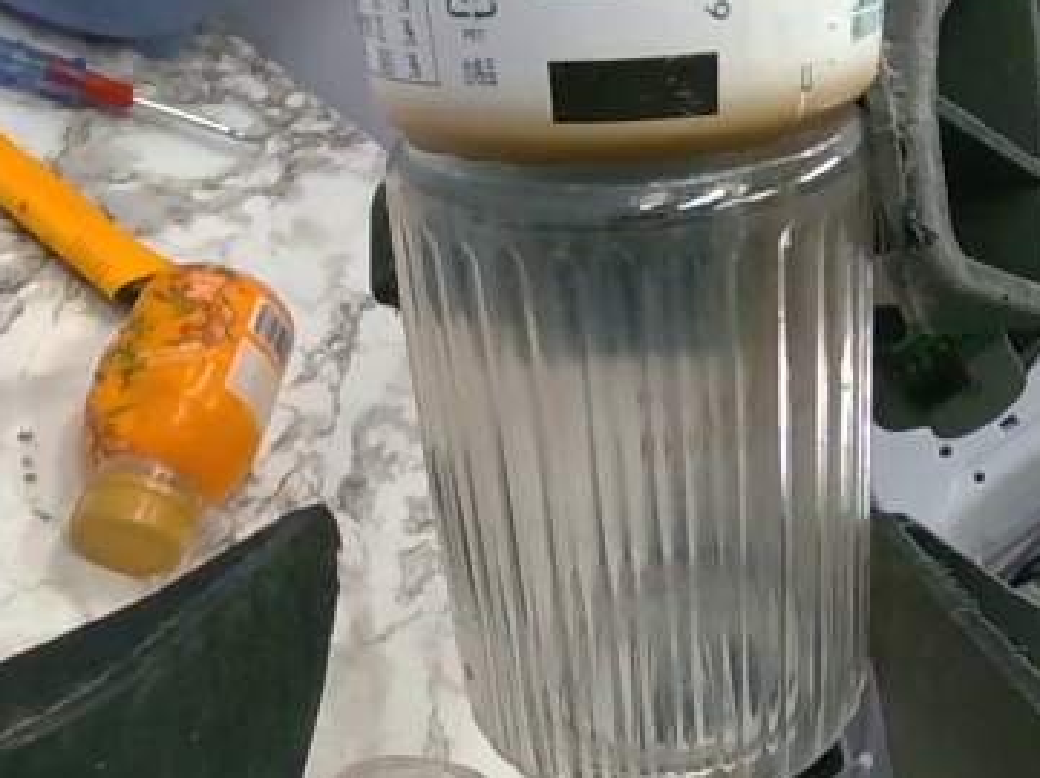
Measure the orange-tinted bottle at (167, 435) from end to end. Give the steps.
Physical size ~ 12.2 cm
Edge pixels: (120, 568), (227, 270)
Apparent size = sqrt((227 - 120)**2 + (568 - 270)**2) = 317 px
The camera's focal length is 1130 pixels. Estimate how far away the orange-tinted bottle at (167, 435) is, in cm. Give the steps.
Distance from the camera = focal length * physical size / apparent size = 1130 * 12.2 / 317 = 43.5 cm
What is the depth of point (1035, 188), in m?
0.173
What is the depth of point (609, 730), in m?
0.123
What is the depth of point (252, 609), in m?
0.117
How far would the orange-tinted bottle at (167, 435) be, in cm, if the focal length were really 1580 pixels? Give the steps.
Distance from the camera = focal length * physical size / apparent size = 1580 * 12.2 / 317 = 60.8 cm
